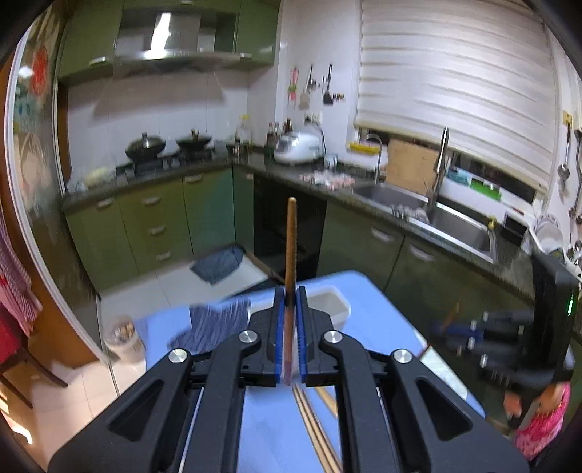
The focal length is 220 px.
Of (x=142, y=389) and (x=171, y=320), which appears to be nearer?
(x=142, y=389)

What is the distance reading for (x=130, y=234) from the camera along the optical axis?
1.24 m

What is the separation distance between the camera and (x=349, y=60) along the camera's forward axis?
116.5cm

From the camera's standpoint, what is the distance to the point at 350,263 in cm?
104.7

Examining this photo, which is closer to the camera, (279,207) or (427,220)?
(427,220)

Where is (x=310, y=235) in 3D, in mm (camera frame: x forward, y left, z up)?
(1202, -117, 18)

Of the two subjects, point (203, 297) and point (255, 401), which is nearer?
point (255, 401)

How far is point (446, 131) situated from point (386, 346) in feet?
2.98

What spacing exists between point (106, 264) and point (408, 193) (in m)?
2.01

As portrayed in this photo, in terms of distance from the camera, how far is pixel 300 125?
1687 millimetres

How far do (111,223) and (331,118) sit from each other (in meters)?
1.70

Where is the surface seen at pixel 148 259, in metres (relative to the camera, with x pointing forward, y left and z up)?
(1.426, 1.036, -0.156)

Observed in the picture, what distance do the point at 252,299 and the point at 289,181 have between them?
782 mm

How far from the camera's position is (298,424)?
27.7 centimetres

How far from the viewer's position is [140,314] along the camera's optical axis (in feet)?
4.00

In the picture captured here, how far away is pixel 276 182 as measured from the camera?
1.27m

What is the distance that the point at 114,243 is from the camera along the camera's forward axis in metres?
1.17

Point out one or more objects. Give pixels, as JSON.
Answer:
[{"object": "slim brown wooden chopstick", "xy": [291, 247]}]
